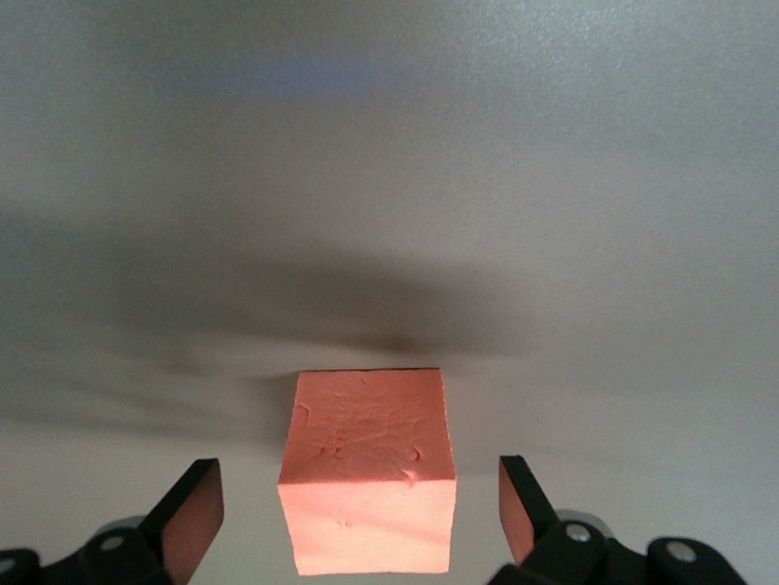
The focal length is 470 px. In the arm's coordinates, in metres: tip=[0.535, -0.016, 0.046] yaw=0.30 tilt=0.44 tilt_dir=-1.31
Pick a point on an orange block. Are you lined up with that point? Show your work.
Orange block: pixel (371, 489)
Going straight down, the gripper lands at: (362, 451)
Gap right in the image: about 0.003 m
Gap up in the image: about -0.006 m
Image right, in the arm's axes = (cos(yaw), sin(yaw)) = (cos(0.30), sin(0.30)) = (0.955, 0.296)
Image up, in the arm's axes = (-sin(yaw), cos(yaw)) = (-0.296, 0.955)
Move = gap right * image right + gap up * image up = 0.003 * (0.955, 0.296) + (-0.006) * (-0.296, 0.955) = (0.005, -0.005) m
Goal = tip + move = (0.535, -0.016) + (0.005, -0.005) = (0.540, -0.021) m
Distance to move = sqrt(0.005^2 + (-0.005)^2) = 0.007 m
Lined up (within 0.02 m)? 0.007 < 0.02, so yes
